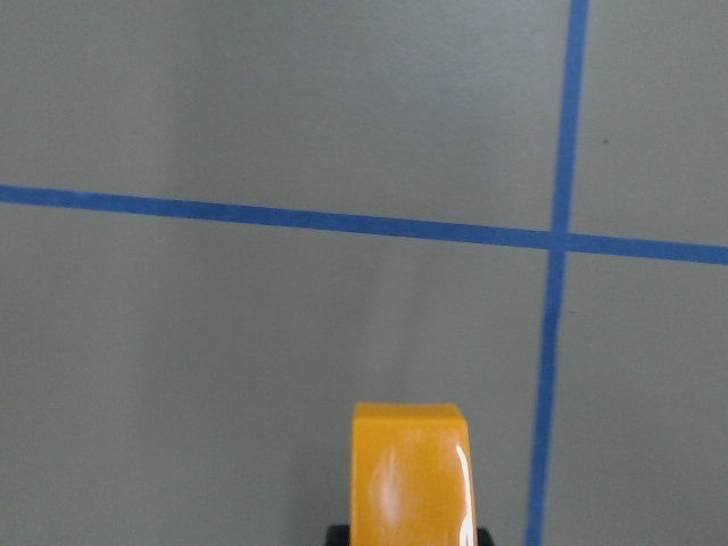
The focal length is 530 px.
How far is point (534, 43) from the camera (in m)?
0.288
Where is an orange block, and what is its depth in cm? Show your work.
Position in the image: (411, 449)
Endpoints: (352, 474), (471, 474)
Apparent size = 471 - 352 = 119 px
Real size ≈ 3.4 cm
Depth = focal length * real size / apparent size = 530 * 3.4 / 119 = 15.1 cm
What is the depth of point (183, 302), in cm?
29.8
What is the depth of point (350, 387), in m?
0.297
